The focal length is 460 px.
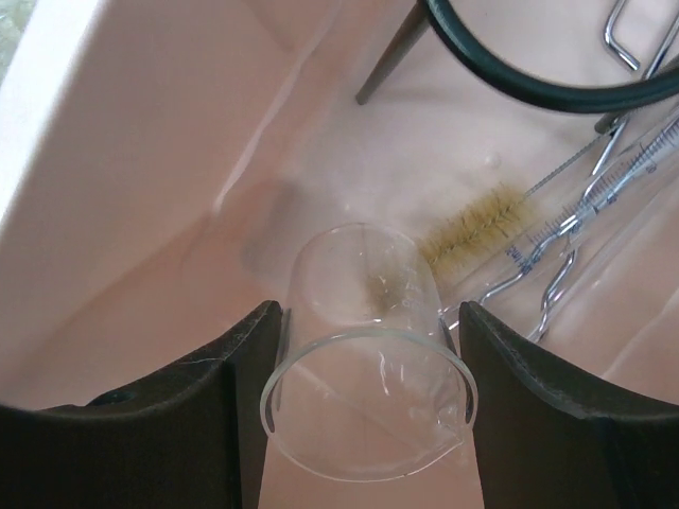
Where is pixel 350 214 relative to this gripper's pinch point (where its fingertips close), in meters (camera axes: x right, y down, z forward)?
(-0.005, -0.037, 0.079)

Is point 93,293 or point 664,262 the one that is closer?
point 93,293

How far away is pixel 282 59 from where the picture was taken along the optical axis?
0.515 feet

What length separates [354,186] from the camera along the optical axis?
22.4 cm

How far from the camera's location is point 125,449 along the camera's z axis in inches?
2.19

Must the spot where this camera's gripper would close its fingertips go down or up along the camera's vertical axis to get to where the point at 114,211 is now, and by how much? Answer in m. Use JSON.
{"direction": "up", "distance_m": 0.029}

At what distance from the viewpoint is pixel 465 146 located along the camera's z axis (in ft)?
0.700

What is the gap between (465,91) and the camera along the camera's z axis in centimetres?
20.8

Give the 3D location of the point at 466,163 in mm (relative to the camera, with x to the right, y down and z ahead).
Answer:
(60, -43, 215)

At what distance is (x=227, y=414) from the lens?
0.296 ft

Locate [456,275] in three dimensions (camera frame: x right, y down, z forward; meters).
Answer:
(0.057, 0.010, 0.221)

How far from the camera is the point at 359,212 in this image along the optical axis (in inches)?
8.95

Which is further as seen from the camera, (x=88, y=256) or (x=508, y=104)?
(x=508, y=104)

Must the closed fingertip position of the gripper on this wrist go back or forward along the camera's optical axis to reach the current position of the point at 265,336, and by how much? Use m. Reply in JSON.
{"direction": "back", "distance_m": 0.030}

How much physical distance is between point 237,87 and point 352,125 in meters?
0.086

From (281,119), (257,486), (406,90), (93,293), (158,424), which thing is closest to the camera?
(158,424)

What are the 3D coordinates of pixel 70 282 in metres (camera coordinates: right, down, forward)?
(-0.071, 0.007, 0.127)

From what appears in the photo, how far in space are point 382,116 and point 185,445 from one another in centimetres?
17.7

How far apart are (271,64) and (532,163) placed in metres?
0.128

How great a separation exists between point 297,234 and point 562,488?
183 millimetres

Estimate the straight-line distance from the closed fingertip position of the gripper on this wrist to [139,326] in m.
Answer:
0.082

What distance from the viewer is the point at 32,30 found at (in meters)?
0.086

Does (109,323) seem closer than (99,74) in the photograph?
No

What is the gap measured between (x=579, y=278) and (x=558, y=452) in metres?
0.175

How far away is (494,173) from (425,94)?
0.049m

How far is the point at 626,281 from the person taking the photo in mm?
207

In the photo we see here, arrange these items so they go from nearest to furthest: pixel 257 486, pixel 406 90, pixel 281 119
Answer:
1. pixel 257 486
2. pixel 281 119
3. pixel 406 90
